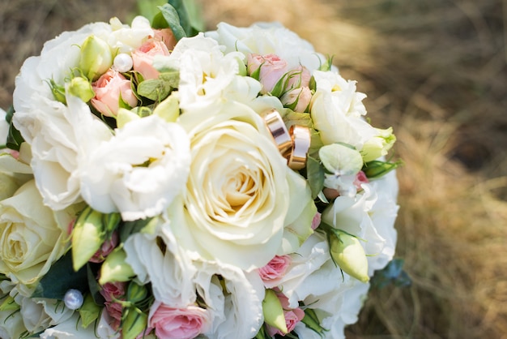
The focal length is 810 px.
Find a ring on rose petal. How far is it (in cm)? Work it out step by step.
Pixel: (299, 147)
Edges: (296, 169), (301, 126)
Size in pixels = sqrt((301 - 296)^2 + (169 - 126)^2) = 43 px
Physical size: about 1.9 cm
Distance = focal length * physical size / size in pixels = 810 * 1.9 / 43 = 35.8 cm
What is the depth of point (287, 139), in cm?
35.7
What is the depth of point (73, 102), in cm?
35.1
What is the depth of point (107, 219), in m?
0.342
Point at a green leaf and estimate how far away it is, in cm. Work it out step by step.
Pixel: (61, 280)
Edges: (31, 295), (84, 268)
Size in pixels = sqrt((84 - 31)^2 + (295 - 268)^2) = 59 px
Physical size: about 2.7 cm
Distance = focal length * physical size / size in pixels = 810 * 2.7 / 59 = 37.1 cm
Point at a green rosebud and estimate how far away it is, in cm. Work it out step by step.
Pixel: (87, 237)
Edges: (77, 271), (94, 210)
Size in pixels = sqrt((94 - 77)^2 + (271 - 210)^2) = 63 px
Physical size: about 2.6 cm
Distance = focal length * physical size / size in pixels = 810 * 2.6 / 63 = 33.4 cm
